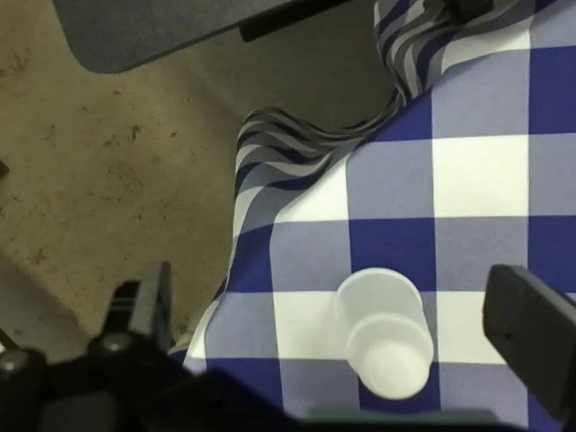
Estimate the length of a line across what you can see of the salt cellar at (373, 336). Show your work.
Real size ~ 4.4 cm
Edge pixels: (337, 347), (425, 322)
Apparent size = sqrt((425 - 337)**2 + (347 - 322)**2) = 91 px
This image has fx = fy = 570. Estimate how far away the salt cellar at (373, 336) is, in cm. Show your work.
Depth = focal length * real size / apparent size = 570 * 4.4 / 91 = 27.6 cm
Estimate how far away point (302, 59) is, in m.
1.25
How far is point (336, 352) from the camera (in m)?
0.33
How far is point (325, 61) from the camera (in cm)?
123.9
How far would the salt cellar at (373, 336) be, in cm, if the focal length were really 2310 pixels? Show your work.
Depth = focal length * real size / apparent size = 2310 * 4.4 / 91 = 111.7 cm
